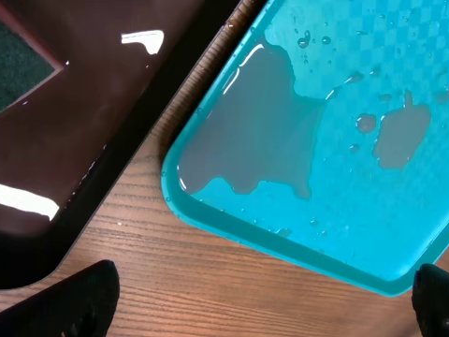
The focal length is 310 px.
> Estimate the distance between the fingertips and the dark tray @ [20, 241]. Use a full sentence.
From the fingertips, the distance to the dark tray comes to 18.5 cm.
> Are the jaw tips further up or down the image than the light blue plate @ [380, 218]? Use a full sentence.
In the image, the jaw tips appear further down.
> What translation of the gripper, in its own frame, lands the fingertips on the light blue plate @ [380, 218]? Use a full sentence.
The TCP reaches the light blue plate @ [380, 218] after a tool-frame translation of 13.5 cm right, 13.5 cm down and 22.3 cm forward.
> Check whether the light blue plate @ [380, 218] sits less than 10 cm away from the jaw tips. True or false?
False
